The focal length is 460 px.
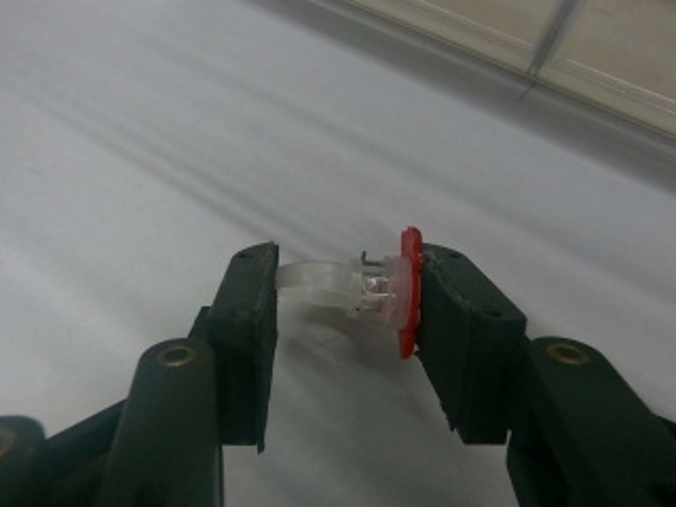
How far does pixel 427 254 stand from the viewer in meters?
0.10

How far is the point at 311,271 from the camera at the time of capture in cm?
10.0

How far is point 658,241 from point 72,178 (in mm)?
203

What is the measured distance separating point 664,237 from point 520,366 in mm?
122

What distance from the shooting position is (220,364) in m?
0.07

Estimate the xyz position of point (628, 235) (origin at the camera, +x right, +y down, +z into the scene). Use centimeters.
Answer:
(9.7, -0.6, 16.1)

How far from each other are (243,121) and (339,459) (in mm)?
120

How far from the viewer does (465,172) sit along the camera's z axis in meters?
0.17

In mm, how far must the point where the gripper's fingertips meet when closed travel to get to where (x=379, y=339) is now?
35

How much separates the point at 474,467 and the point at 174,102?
16.0 centimetres

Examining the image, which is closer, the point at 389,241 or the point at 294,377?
the point at 294,377

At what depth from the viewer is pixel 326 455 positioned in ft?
0.42

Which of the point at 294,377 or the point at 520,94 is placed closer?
the point at 294,377

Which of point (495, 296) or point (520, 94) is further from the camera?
point (520, 94)

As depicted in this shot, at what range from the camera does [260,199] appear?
0.522ft

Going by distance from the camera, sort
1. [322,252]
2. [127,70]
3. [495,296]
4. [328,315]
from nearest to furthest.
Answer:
[495,296]
[328,315]
[322,252]
[127,70]

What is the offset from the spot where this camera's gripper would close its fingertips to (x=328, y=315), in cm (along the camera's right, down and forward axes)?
(-0.4, 1.2, 2.0)

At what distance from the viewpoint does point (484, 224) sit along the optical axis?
160 millimetres

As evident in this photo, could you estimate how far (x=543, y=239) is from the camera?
159 millimetres

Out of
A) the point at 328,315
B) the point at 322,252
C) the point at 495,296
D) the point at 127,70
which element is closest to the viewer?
the point at 495,296

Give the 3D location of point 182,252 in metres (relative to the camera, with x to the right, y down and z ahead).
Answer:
(-0.052, 0.000, 0.151)

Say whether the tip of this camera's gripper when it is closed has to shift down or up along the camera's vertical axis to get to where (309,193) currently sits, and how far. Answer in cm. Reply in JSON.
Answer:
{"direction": "up", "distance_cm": 2.7}

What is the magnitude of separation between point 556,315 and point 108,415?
5.28 inches

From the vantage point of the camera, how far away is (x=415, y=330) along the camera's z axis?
97 millimetres

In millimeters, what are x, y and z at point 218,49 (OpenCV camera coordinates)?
(-48, -83, 182)

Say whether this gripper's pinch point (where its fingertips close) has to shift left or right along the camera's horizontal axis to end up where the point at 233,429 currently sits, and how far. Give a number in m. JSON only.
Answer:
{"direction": "left", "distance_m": 0.018}

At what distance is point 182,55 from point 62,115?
0.170 ft
